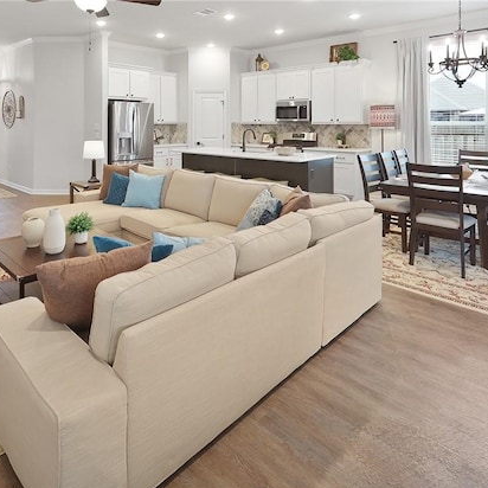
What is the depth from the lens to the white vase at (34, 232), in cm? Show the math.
Edges: (32, 217), (32, 248)
Real size across the view ≈ 22.2 cm
Apparent size = 248 - 217 = 31 px
Focal length ≈ 470 px
Depth = focal length · real size / apparent size = 470 · 22.2 / 31 = 336.6 cm
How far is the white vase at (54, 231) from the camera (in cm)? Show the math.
Edges: (57, 208), (52, 255)
Real size across the view ≈ 33.1 cm
Apparent size = √((57 - 52)² + (255 - 208)²) = 47 px
Depth = focal length · real size / apparent size = 470 · 33.1 / 47 = 331.0 cm
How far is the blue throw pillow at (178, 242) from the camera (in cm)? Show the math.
Edges: (152, 235), (202, 242)
Real size across the view ≈ 24.1 cm
Apparent size = √((202 - 152)² + (242 - 235)²) = 50 px
Depth = focal length · real size / apparent size = 470 · 24.1 / 50 = 226.5 cm
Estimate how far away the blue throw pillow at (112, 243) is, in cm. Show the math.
Edges: (93, 244), (132, 244)
Real size across the view ≈ 18.4 cm
Apparent size = 132 - 93 = 39 px
Depth = focal length · real size / apparent size = 470 · 18.4 / 39 = 221.7 cm
